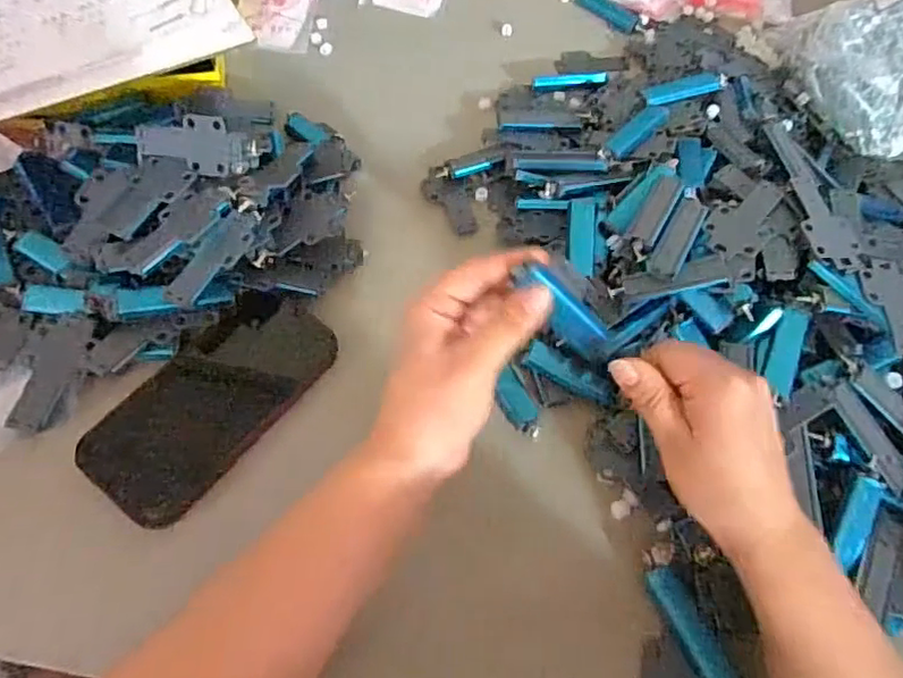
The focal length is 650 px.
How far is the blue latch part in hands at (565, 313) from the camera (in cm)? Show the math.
Edge pixels: (521, 266), (605, 361)
Physical size ≈ 7.1 cm
Apparent size = √((605 - 521)² + (361 - 266)²) = 127 px
Depth = focal length · physical size / apparent size = 650 · 7.1 / 127 = 36.3 cm
